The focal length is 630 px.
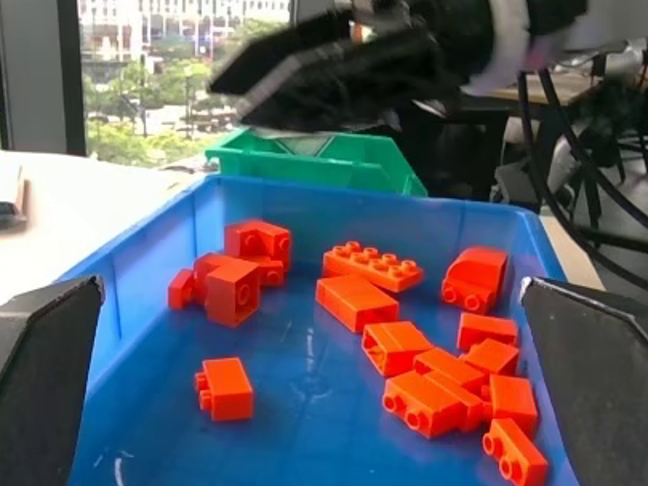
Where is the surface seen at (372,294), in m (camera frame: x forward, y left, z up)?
(0.394, -0.029, -0.032)

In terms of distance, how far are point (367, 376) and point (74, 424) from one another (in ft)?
0.85

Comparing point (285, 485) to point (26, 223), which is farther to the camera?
point (26, 223)

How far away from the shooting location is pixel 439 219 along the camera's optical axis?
1.498 feet

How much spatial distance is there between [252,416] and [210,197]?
0.692 ft

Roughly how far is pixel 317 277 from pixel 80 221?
235 mm

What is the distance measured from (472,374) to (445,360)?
0.055 feet

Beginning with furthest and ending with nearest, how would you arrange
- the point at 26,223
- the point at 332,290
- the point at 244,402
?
1. the point at 26,223
2. the point at 332,290
3. the point at 244,402

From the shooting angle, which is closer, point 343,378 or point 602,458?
point 602,458

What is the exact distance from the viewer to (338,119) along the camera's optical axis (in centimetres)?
27.6

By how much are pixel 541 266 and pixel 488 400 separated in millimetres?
88

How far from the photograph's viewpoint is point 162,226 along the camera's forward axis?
375mm

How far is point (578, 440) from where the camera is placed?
0.298 feet

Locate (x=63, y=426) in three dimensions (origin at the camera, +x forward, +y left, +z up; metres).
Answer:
(0.080, 0.035, -0.025)

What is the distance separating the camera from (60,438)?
0.08m

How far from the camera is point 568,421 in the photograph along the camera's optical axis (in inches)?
3.65

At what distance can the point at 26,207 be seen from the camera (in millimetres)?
577

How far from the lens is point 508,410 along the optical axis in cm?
29.0

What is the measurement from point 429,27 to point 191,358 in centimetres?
20.1

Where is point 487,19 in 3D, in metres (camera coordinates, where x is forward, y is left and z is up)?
(0.270, -0.066, 0.092)

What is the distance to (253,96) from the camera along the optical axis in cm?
27.3

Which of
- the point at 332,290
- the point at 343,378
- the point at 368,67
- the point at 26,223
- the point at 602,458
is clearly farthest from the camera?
the point at 26,223

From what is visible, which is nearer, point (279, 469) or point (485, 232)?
point (279, 469)
